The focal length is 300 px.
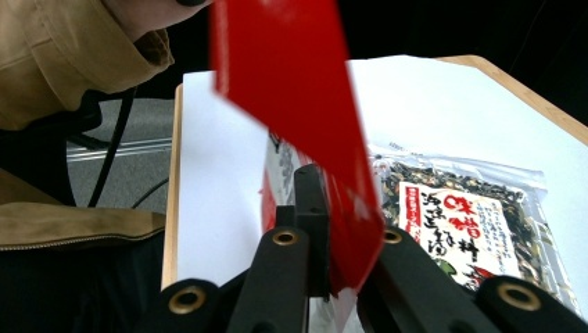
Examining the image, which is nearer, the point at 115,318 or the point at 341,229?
the point at 341,229

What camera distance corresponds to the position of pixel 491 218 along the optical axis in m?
0.28

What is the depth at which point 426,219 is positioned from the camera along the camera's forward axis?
10.99 inches

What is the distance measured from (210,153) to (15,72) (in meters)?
0.19

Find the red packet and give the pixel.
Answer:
(291,83)

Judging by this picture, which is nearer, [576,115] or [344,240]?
[344,240]

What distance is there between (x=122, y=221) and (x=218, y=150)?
15.9cm

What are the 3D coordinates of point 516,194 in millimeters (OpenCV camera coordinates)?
(231, 29, 310)

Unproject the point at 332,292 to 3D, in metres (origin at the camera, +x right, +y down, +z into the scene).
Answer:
(0.011, 0.034, 0.082)

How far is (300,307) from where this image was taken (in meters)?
0.05

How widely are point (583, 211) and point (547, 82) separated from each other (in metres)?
1.34

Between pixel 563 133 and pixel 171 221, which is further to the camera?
pixel 563 133

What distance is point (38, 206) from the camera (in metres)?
0.33

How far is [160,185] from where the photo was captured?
1.17 meters

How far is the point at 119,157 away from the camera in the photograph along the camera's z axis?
129.4 cm

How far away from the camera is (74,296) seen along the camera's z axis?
0.29 m

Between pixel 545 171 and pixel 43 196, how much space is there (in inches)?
23.89

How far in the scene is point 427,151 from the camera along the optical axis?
36.9 cm
